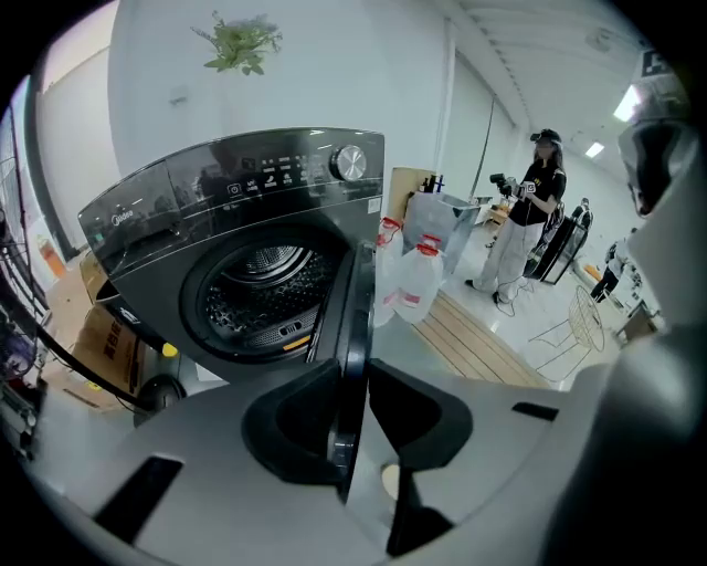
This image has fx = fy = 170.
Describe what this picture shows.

A black gripper is at the open door of a dark Midea front-loading washing machine in a bright white room, with clear jugs beside it and a person in a headset standing in the background.

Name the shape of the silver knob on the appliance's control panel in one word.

Round

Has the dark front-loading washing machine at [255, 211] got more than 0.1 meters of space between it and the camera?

Yes

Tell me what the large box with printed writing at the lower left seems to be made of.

It seems to be made of brown cardboard.

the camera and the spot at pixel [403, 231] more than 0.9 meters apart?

Yes

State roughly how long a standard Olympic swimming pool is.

A standard Olympic swimming pool is 50 metres long.

